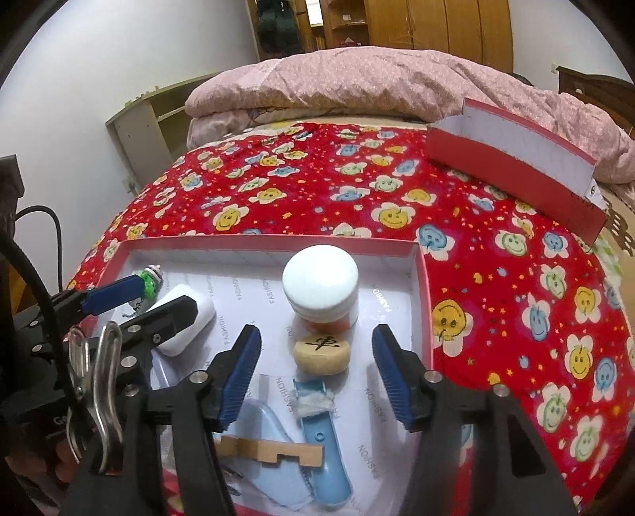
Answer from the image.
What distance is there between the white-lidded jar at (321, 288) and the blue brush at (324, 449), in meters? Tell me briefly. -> The white-lidded jar at (321, 288) and the blue brush at (324, 449) are 0.083 meters apart.
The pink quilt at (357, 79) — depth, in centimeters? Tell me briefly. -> Measured from the camera, the pink quilt at (357, 79) is 48.0 centimeters away.
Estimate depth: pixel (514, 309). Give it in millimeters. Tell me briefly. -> The camera sees pixel (514, 309) at a depth of 136 millimeters.
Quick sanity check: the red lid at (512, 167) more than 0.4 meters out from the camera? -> no
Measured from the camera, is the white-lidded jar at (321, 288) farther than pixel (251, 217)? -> no
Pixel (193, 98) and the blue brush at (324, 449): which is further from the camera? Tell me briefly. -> Of pixel (193, 98) and the blue brush at (324, 449), the camera is farther from pixel (193, 98).
